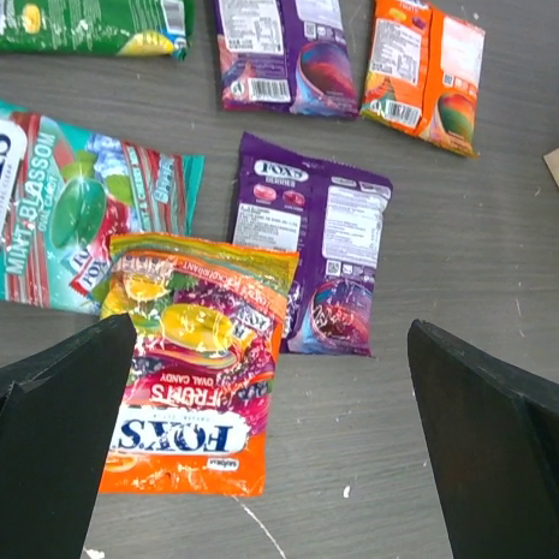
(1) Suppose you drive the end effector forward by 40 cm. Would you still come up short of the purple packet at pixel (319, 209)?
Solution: Nope.
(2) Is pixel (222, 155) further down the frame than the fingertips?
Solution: Nope.
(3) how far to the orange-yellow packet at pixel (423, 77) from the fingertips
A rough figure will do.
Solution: Approximately 40 cm.
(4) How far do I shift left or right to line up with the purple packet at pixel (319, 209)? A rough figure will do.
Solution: Right: 4 cm.
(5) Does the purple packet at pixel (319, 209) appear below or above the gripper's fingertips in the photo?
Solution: Above.
